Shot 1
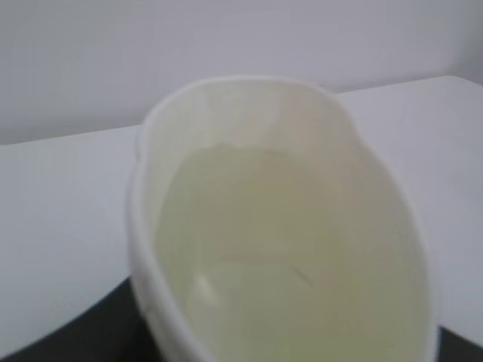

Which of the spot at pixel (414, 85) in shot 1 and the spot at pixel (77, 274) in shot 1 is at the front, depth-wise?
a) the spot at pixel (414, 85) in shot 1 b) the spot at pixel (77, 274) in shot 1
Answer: b
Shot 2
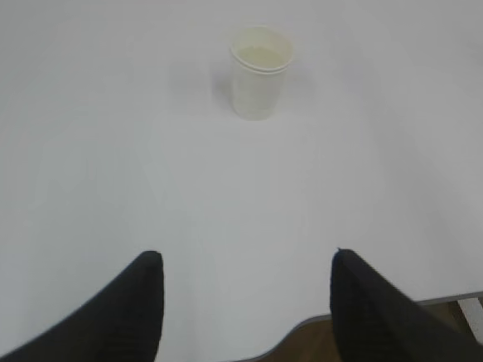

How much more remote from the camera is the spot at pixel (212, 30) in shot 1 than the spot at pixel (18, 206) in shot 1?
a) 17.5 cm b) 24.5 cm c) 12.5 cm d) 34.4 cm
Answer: c
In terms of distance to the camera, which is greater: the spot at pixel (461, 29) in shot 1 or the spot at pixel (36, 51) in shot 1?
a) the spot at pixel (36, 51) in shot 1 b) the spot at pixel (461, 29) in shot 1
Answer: b
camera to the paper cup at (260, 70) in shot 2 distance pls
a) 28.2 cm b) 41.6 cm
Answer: b
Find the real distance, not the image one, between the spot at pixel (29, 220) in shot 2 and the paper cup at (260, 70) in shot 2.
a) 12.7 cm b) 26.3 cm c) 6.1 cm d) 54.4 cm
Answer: b
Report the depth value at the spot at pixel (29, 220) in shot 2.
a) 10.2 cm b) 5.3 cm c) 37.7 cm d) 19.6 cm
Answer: c
